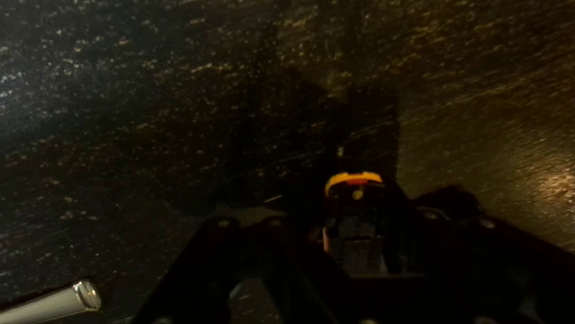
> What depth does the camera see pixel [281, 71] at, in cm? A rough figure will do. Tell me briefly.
The depth at pixel [281, 71] is 15 cm.
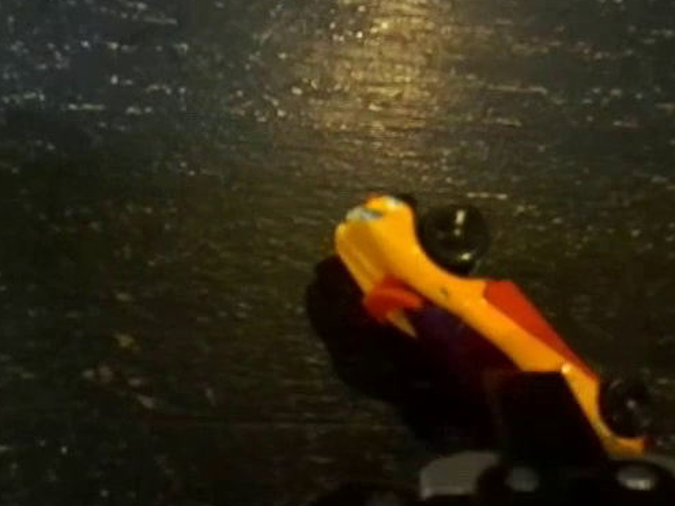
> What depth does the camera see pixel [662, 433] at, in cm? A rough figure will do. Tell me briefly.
The depth at pixel [662, 433] is 21 cm.
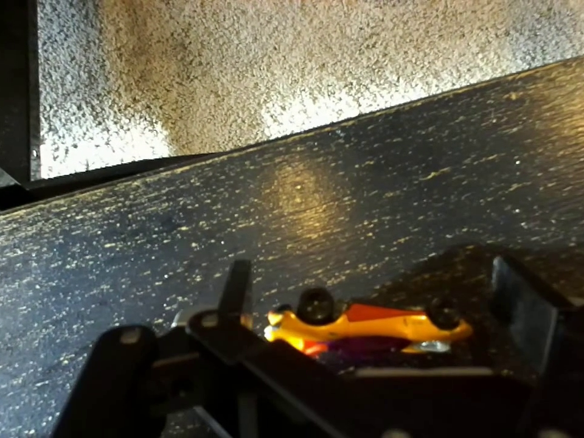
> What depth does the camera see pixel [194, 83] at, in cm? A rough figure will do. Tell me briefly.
The depth at pixel [194, 83] is 72 cm.
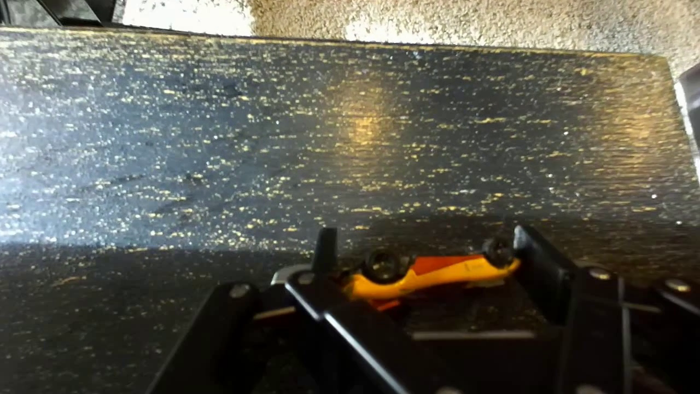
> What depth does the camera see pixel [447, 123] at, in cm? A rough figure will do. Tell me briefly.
The depth at pixel [447, 123] is 19 cm.
